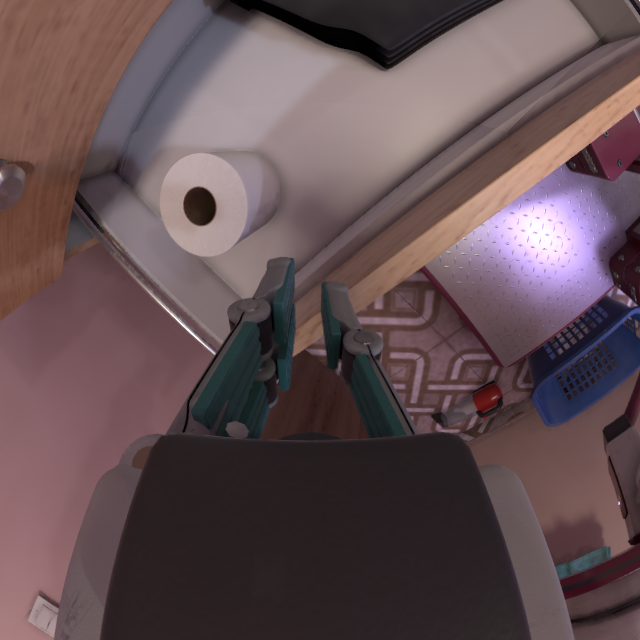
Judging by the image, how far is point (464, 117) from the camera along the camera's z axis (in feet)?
0.727

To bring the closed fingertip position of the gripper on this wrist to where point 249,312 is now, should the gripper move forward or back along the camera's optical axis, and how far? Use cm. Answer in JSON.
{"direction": "back", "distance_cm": 4.6}

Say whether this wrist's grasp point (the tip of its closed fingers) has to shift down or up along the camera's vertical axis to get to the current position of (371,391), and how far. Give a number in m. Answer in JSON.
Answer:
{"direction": "down", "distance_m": 0.025}

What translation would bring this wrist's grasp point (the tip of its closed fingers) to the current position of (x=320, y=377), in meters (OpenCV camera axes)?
(0.008, 0.244, 1.011)

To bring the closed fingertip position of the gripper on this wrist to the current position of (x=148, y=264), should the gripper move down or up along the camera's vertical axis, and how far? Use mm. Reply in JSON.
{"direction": "up", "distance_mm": 70}

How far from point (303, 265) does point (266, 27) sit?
330 mm

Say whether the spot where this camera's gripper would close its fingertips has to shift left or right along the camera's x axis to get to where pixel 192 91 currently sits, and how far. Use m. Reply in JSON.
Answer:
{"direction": "left", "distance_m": 0.164}

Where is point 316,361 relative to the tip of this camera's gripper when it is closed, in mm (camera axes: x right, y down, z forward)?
(-9, 183, 1056)

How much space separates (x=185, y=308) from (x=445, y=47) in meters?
0.451

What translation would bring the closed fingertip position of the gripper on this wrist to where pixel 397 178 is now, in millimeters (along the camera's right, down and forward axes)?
(95, -159, 149)

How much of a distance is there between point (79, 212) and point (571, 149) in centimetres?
50.6

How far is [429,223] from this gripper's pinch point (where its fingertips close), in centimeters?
9.5

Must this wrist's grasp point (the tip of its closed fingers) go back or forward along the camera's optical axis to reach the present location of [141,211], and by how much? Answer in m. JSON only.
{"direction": "forward", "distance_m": 0.208}

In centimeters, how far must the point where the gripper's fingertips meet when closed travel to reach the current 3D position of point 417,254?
8.0

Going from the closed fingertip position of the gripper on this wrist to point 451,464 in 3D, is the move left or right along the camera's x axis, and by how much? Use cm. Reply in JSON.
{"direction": "right", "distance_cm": 1.7}

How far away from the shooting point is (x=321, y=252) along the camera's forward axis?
33.7 centimetres

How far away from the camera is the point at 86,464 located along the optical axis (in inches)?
15.63

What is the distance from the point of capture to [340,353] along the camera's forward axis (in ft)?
0.381

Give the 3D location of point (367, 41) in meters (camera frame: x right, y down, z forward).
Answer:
(0.044, -0.259, 0.161)

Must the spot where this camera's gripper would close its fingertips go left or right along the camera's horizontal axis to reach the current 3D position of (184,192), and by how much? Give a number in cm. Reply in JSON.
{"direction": "left", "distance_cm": 13.2}
